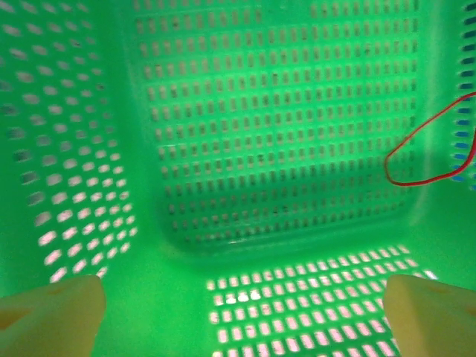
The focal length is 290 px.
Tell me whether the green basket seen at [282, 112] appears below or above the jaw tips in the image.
In the image, the green basket seen at [282, 112] is above the jaw tips.
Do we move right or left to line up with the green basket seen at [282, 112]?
To reach the green basket seen at [282, 112], the hand has to go right.
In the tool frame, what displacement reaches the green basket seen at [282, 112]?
In the end effector's own frame, reaching the green basket seen at [282, 112] takes a move of 2.7 cm to the right, 2.7 cm up and 13.0 cm forward.
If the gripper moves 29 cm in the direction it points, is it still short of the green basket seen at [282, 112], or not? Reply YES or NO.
NO
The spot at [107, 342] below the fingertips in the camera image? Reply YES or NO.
YES.
